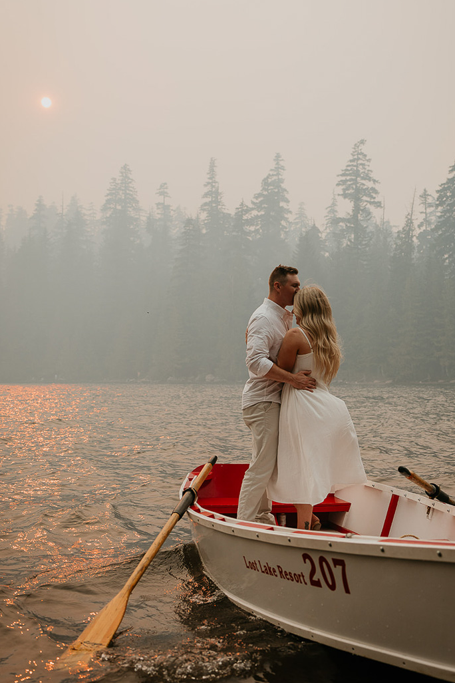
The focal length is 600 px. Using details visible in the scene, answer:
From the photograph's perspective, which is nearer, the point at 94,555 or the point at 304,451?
the point at 304,451

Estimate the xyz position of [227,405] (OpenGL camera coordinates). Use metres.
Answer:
(0.00, -3.27, -30.96)

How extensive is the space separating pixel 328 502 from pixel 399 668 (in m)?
2.25

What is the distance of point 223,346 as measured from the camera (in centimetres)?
6287

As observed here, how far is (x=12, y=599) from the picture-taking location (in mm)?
5806

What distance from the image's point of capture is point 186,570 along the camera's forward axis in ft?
21.8

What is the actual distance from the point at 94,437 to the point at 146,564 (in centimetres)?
1413

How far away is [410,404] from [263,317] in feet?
88.8

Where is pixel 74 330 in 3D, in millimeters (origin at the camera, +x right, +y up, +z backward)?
(-19981, 1476, -79334)

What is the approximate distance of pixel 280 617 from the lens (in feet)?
14.8

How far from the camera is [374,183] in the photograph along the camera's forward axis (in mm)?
69984

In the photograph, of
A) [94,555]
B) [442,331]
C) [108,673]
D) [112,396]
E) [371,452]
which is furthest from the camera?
[442,331]

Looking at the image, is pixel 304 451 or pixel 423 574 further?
pixel 304 451

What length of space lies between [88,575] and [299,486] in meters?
2.94

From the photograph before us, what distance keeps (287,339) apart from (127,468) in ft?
29.9

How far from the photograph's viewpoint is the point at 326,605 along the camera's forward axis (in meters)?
3.98

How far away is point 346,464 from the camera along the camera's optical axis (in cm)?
484

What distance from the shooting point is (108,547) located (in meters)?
7.47

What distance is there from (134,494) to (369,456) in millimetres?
6283

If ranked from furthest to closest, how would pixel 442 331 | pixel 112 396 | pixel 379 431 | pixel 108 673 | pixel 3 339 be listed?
pixel 3 339 → pixel 442 331 → pixel 112 396 → pixel 379 431 → pixel 108 673

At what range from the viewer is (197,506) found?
18.8ft

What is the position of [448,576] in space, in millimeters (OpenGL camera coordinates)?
(1199, -1268, -3283)

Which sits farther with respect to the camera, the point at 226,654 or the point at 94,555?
the point at 94,555
